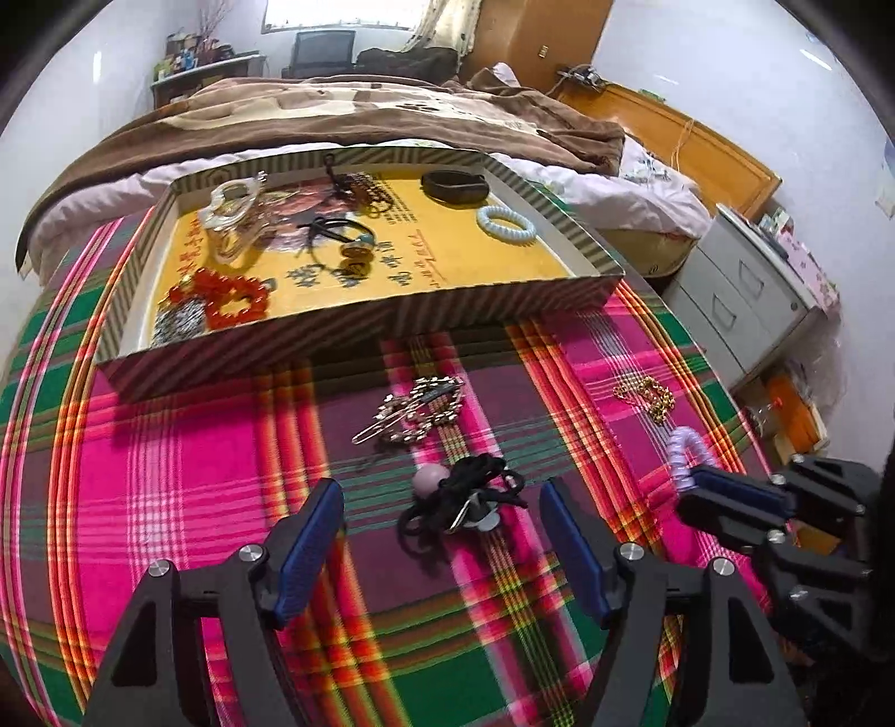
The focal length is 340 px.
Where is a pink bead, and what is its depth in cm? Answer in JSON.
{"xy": [427, 478], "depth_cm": 12.9}
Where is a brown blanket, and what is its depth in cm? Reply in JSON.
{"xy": [296, 114], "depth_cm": 58.5}
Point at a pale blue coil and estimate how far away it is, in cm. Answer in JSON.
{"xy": [492, 213], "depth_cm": 27.6}
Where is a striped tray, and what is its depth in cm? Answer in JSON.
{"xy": [259, 347], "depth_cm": 13.7}
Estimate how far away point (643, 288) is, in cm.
28.1
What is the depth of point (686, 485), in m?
0.116
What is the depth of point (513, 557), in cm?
12.8
